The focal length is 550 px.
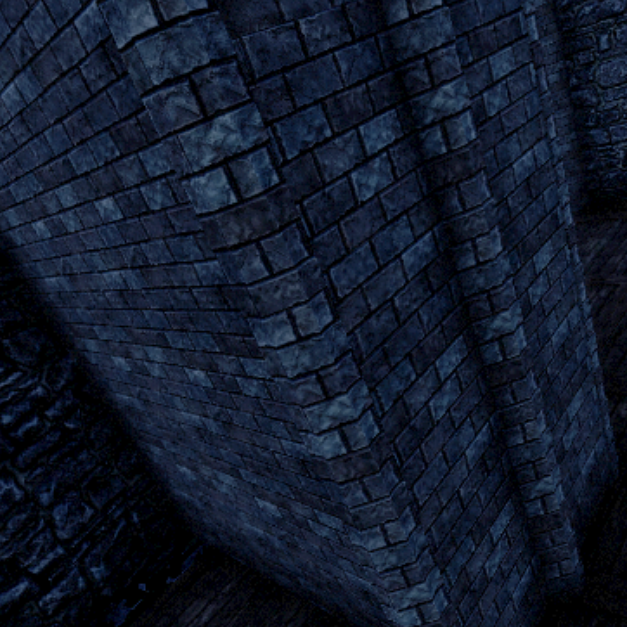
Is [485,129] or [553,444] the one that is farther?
[553,444]

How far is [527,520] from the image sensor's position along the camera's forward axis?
446 cm

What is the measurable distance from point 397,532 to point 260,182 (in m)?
2.21

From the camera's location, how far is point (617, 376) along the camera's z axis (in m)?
7.32

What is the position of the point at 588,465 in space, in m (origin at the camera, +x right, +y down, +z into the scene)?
(2.66, 1.48, 5.31)

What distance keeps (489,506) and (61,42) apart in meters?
4.18

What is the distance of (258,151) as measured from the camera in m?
2.55

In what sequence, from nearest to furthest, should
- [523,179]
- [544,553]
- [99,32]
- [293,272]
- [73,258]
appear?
[293,272], [99,32], [523,179], [544,553], [73,258]

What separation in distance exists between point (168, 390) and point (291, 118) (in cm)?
330

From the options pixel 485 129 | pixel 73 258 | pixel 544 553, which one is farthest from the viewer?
pixel 73 258

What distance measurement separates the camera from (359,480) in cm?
316

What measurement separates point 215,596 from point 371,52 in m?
6.00

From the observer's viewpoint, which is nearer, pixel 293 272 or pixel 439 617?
pixel 293 272

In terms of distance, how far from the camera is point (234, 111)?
2458mm

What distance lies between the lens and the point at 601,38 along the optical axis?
11.5 m

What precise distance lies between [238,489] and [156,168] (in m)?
3.32

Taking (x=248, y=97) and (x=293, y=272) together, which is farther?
(x=293, y=272)

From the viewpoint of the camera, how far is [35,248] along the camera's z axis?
5.58m

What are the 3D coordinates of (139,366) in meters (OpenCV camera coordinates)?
(-1.71, 0.53, 5.42)

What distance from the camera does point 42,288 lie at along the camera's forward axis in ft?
20.1

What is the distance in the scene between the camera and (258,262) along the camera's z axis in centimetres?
268

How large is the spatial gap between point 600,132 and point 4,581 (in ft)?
44.0

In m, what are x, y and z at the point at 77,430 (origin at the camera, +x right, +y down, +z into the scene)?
(-2.89, 1.44, 6.69)
